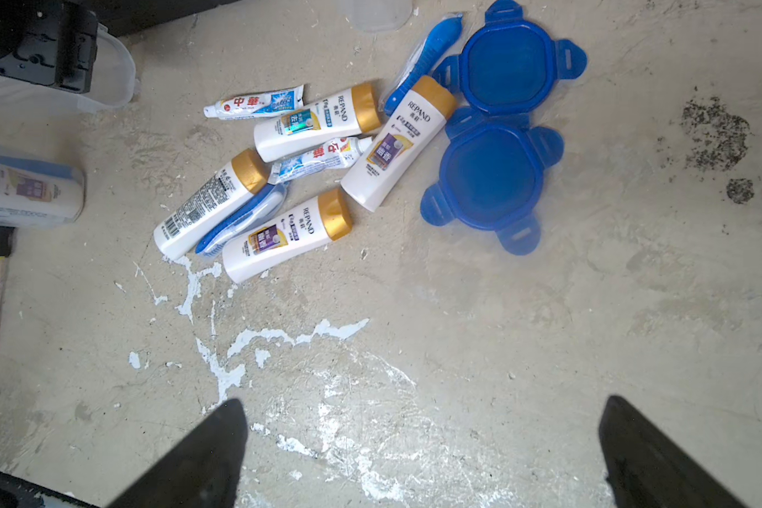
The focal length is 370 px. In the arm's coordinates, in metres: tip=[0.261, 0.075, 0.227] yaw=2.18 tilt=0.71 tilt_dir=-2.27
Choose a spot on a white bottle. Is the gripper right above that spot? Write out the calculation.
White bottle: at (424, 110)
Spot straight below the gripper: (479, 336)
Offset right in the image ≈ -0.040 m
Offset up in the image ≈ 0.175 m
Image right, in the arm's axes = (cos(yaw), sin(yaw)) = (cos(2.18), sin(2.18)) = (-0.572, 0.820)
Image up, in the arm's axes = (-sin(yaw), cos(yaw)) = (-0.820, -0.572)
Move = offset right × image right + offset up × image up = -0.040 × (-0.572, 0.820) + 0.175 × (-0.820, -0.572) = (-0.121, -0.133) m
New position = tip + move = (0.261, 0.075) + (-0.121, -0.133) = (0.140, -0.058) m
Distance to move = √((-0.121)² + (-0.133)²) = 0.180 m
Lined up (within 0.02 m)? 0.180 ≥ 0.02, so no
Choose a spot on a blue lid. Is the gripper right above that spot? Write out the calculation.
Blue lid: at (505, 72)
Spot straight below the gripper: (479, 336)
Offset right in the image ≈ 0.029 m
Offset up in the image ≈ 0.210 m
Image right, in the arm's axes = (cos(yaw), sin(yaw)) = (cos(2.18), sin(2.18)) = (-0.572, 0.820)
Image up, in the arm's axes = (-sin(yaw), cos(yaw)) = (-0.820, -0.572)
Move = offset right × image right + offset up × image up = 0.029 × (-0.572, 0.820) + 0.210 × (-0.820, -0.572) = (-0.189, -0.096) m
New position = tip + move = (0.261, 0.075) + (-0.189, -0.096) = (0.072, -0.021) m
Distance to move = √((-0.189)² + (-0.096)²) = 0.212 m
Lined up (within 0.02 m)? 0.212 ≥ 0.02, so no
